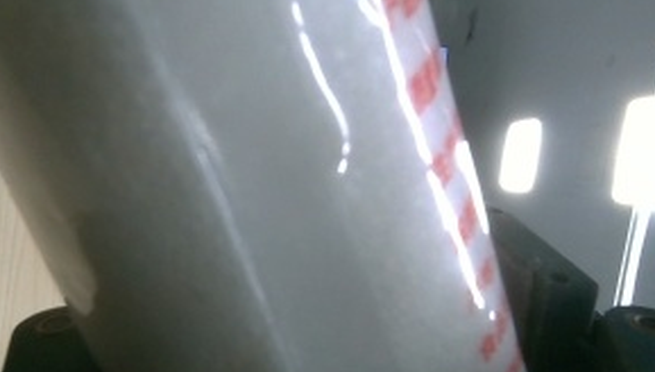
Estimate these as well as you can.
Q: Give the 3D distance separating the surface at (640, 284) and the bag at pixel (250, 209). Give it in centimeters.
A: 254.4 cm
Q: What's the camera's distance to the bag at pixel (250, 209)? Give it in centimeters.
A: 5.4 cm
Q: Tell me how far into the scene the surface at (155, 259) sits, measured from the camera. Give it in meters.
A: 0.053 m
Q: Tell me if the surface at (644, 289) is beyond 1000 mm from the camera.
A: yes
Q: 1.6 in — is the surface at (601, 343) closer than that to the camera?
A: no
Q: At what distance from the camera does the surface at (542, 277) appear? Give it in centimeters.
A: 7.7 cm
